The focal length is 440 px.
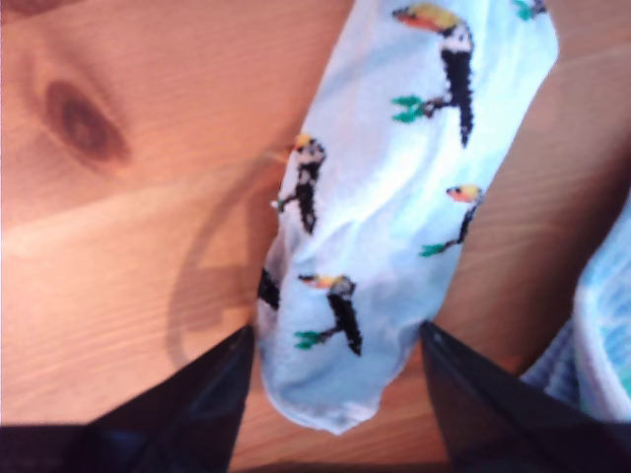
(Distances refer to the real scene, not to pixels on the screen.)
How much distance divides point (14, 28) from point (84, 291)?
70mm

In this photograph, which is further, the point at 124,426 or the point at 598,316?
the point at 598,316

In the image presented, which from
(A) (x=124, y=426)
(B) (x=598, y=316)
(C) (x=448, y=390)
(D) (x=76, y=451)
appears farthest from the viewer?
(B) (x=598, y=316)

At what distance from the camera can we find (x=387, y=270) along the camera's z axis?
0.369ft

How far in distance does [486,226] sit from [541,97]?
38 mm

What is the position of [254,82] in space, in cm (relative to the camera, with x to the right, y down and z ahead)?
(-1.8, -4.2, 11.7)

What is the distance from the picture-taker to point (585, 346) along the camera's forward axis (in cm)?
12.7

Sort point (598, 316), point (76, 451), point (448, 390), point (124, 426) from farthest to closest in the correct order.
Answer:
point (598, 316) > point (448, 390) > point (124, 426) > point (76, 451)

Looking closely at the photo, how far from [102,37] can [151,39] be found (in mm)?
12

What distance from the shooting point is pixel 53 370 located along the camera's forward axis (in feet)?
0.439

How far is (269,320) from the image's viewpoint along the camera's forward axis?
12.0 centimetres

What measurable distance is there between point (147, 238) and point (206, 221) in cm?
1.7

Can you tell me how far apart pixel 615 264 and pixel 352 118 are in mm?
90

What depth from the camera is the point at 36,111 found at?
0.378ft

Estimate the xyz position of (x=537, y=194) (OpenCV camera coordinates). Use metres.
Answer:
(0.063, -0.014, 0.130)

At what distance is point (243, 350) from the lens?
116 mm

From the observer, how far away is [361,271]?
0.363 feet

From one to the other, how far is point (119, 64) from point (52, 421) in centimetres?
10.8

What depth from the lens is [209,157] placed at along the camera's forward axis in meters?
0.121

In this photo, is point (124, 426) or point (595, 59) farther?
point (595, 59)

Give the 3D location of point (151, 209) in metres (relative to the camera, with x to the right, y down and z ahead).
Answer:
(-0.047, -0.009, 0.124)

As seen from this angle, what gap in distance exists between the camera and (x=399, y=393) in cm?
14.4

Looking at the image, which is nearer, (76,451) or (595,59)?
(76,451)
